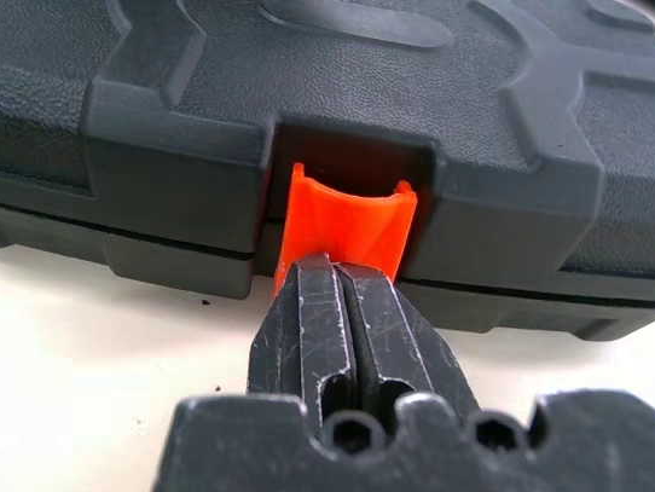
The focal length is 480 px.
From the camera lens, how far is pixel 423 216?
106 mm

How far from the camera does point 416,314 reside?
0.075 meters

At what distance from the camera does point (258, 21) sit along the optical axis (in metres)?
0.122

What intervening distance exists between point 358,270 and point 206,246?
0.144 ft

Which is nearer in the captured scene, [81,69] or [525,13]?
[81,69]

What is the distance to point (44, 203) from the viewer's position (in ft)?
0.359

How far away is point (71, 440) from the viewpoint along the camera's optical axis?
0.346 feet

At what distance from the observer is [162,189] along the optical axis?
103 millimetres

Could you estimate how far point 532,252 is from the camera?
11.4 cm

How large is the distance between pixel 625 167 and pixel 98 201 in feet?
0.394

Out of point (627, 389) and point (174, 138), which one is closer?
point (174, 138)

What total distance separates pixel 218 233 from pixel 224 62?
3.9cm

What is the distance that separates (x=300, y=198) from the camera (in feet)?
0.322

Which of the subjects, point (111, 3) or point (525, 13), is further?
point (525, 13)

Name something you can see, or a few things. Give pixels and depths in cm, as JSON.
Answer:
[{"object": "orange latch", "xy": [342, 223], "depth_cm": 9.8}]

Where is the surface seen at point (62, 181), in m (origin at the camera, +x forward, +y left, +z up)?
(0.106, 0.060, 0.015)

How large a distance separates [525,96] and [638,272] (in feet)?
0.175

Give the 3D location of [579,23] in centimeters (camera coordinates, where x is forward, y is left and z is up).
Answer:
(16.8, -8.5, 7.5)
